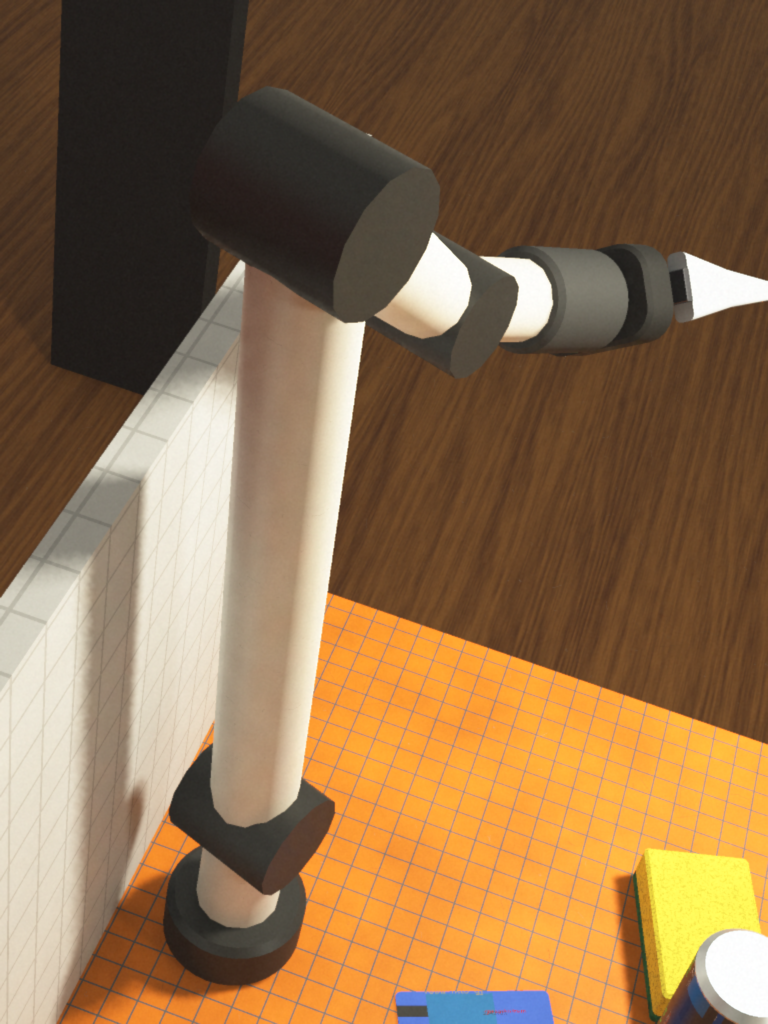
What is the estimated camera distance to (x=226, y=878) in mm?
820

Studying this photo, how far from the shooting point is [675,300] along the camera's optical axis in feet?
2.94

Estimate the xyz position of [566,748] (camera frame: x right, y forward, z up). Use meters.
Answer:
(0.115, 1.019, -0.149)

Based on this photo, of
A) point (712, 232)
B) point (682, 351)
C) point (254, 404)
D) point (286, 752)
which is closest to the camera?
point (254, 404)

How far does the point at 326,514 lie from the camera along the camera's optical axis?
2.073 ft

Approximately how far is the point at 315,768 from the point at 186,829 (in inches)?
6.97

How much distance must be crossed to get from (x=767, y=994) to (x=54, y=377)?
1.72m

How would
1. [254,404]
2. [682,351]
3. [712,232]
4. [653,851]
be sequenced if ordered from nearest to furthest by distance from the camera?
1. [254,404]
2. [653,851]
3. [682,351]
4. [712,232]

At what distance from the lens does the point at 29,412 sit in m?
2.23

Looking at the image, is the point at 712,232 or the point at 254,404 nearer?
the point at 254,404

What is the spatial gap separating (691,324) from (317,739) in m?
1.80

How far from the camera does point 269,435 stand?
0.59 meters

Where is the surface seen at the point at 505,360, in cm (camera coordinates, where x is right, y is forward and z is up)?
(18.8, 249.9, 23.4)

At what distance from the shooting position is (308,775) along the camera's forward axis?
3.184 feet

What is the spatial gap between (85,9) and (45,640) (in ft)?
4.94

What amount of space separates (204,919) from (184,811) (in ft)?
0.27

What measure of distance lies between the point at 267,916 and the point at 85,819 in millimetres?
152

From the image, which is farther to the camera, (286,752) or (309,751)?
(309,751)

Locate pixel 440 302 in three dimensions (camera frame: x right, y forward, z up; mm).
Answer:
(25, 706, 91)

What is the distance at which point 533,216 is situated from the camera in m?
2.81

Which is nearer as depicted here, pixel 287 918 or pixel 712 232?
pixel 287 918

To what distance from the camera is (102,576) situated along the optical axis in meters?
0.64

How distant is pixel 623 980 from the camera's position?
90.4cm
